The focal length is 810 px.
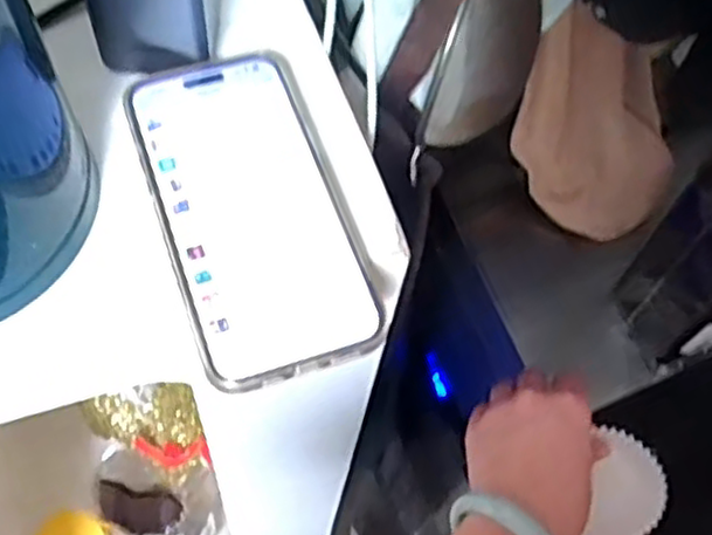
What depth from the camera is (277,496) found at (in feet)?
4.10

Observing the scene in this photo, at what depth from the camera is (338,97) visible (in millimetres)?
411

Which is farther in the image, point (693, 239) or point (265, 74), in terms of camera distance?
point (693, 239)

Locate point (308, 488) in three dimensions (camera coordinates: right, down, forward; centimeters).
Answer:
(-7.4, 33.9, 124.7)

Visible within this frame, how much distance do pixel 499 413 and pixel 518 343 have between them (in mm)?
143

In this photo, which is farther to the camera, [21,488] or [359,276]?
[21,488]

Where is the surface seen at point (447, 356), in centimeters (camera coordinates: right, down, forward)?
(9.0, 8.7, 80.4)

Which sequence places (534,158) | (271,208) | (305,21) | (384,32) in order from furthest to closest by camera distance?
(534,158)
(384,32)
(305,21)
(271,208)

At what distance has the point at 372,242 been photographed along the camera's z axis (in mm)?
372

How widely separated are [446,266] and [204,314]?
1.321 ft

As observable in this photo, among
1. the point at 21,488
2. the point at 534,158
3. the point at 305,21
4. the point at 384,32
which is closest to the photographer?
the point at 305,21

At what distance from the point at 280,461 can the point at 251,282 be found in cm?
94.9

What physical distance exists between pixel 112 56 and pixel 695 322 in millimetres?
400

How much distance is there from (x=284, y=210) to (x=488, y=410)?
0.667 ft

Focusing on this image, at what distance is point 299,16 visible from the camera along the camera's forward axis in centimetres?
43.8

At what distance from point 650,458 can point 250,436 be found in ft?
2.70

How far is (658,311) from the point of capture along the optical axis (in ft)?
1.90

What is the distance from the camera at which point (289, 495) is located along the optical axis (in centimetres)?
124.8

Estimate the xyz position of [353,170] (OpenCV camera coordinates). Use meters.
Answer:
(-0.001, -0.046, 0.390)

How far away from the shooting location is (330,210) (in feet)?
1.21

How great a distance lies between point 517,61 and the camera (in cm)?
51.1

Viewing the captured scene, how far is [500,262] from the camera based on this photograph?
637 millimetres

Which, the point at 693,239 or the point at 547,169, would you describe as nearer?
the point at 693,239
